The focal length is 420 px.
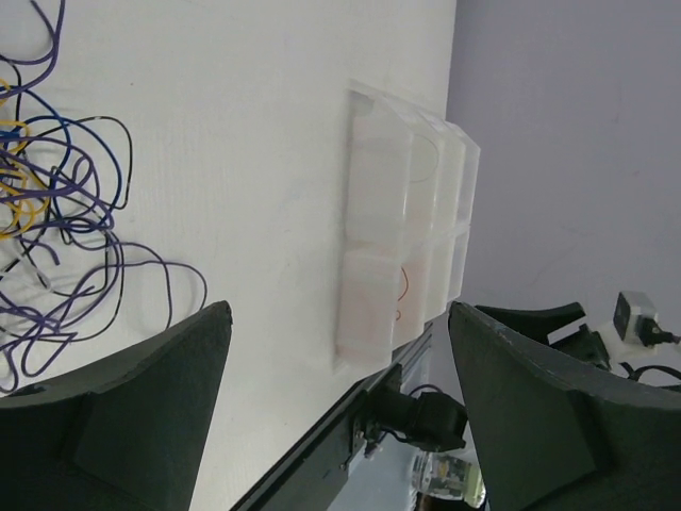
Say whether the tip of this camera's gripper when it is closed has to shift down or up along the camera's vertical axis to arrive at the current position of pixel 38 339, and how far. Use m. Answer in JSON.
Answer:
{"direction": "down", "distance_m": 0.025}

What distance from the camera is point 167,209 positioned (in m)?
0.29

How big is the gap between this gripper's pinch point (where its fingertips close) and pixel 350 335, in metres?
0.40

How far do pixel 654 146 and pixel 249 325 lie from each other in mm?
742

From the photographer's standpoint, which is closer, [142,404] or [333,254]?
[142,404]

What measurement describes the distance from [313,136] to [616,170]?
608mm

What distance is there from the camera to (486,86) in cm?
80.4

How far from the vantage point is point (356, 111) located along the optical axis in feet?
1.60

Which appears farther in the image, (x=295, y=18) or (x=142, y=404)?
(x=295, y=18)

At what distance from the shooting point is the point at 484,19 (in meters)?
0.78

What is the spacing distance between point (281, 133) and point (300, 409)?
1.042 ft

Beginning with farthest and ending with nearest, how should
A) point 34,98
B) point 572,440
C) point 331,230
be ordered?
point 331,230 → point 34,98 → point 572,440

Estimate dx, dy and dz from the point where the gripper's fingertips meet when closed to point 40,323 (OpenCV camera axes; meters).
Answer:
(-0.164, 0.016, 0.076)

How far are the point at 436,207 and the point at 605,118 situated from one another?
379 mm

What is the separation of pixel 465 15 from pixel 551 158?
1.045 feet

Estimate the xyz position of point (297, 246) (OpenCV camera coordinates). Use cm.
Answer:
(-4.8, -1.6, 43.7)

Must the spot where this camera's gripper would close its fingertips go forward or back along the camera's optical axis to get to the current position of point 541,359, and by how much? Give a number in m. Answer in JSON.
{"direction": "back", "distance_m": 0.058}

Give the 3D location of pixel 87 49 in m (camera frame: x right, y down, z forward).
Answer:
(-0.139, -0.115, 0.224)

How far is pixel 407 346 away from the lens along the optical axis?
0.84m

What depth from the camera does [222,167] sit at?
1.068ft

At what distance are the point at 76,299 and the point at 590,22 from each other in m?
0.86

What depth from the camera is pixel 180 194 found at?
0.968ft

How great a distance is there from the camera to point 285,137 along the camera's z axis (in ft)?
1.27

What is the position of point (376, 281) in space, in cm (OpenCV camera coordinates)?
(4.0, 2.3, 50.5)

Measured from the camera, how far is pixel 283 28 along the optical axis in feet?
1.18

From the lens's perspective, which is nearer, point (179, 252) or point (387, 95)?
point (179, 252)

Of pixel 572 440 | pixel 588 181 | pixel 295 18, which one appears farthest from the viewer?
pixel 588 181
